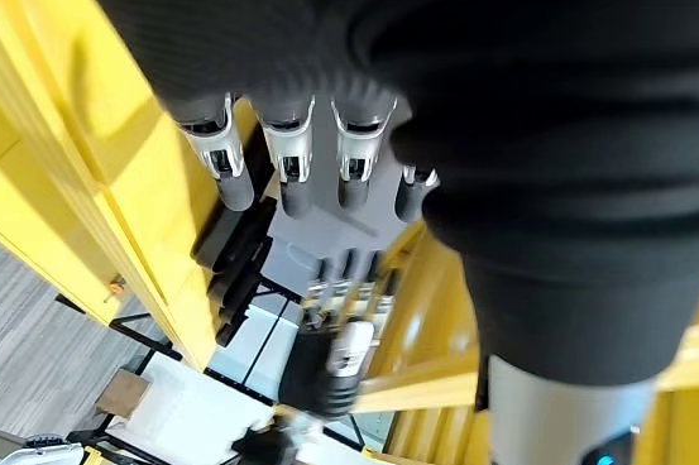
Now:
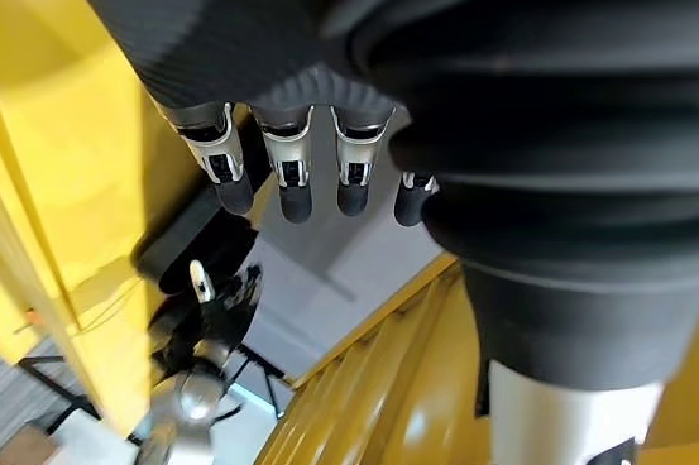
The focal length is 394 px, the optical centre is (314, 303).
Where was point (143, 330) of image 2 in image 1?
[205, 293]
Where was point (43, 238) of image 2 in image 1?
[147, 265]
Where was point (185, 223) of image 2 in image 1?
[223, 225]
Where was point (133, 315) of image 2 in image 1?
[196, 284]
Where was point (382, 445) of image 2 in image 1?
[386, 360]
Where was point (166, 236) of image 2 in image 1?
[212, 237]
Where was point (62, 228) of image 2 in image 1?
[155, 255]
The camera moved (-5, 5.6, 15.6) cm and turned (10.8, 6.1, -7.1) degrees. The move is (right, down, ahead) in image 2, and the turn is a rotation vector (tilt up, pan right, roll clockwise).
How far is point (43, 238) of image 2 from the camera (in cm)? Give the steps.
Match in image 1: (147, 265)
Lens distortion: small
Corrected for the turn = (147, 265) rotated by (-10.8, -6.1, 7.1) degrees = (98, 315)
Parallax in y = 315 − 238 = 77 px
Pixels from centre = 315 − 303 = 12 px
Depth = (focal length × move down − pixels from centre × move ahead) ÷ parallax = (394 × 5.6 − 12 × 15.6) ÷ 77 = (2206.4 − 187.2) ÷ 77 = 2019.2 ÷ 77 = 26.2 cm
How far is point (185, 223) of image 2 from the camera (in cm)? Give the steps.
Match in image 1: (223, 225)
Lens distortion: small
Corrected for the turn = (223, 225) rotated by (-10.8, -6.1, 7.1) degrees = (186, 286)
Parallax in y = 286 − 223 = 63 px
Pixels from centre = 286 − 303 = -17 px
Depth = (focal length × move down − pixels from centre × move ahead) ÷ parallax = (394 × 5.6 − (-17) × 15.6) ÷ 63 = (2206.4 − (-265.2)) ÷ 63 = 2471.6 ÷ 63 = 39.2 cm
